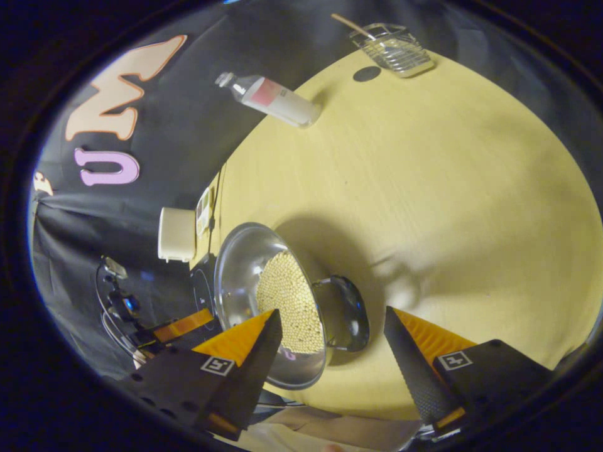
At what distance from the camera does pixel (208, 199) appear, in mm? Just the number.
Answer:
636
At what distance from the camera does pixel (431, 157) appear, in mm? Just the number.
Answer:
176
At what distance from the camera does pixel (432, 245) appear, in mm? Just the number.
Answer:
167
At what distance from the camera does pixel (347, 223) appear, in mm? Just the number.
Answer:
247
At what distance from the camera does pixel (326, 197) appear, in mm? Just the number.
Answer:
277
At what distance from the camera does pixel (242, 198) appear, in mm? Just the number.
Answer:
473
